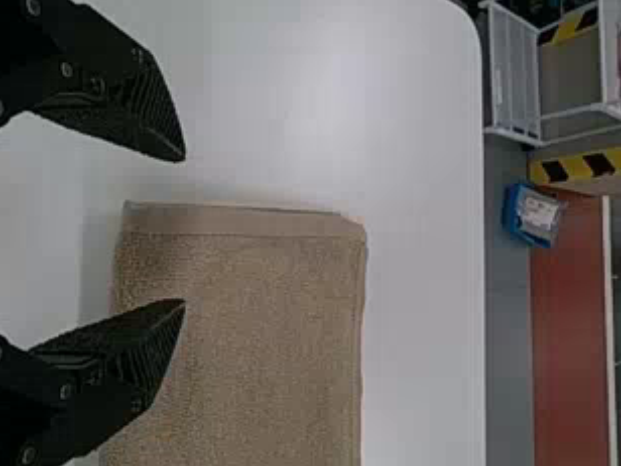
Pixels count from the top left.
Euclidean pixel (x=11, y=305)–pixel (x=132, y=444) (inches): 3.7
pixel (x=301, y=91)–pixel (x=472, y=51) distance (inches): 8.7
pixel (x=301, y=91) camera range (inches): 12.4
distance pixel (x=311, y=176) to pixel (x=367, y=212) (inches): 2.3
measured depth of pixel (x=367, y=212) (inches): 13.5
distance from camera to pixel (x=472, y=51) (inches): 16.8
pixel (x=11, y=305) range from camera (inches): 8.5
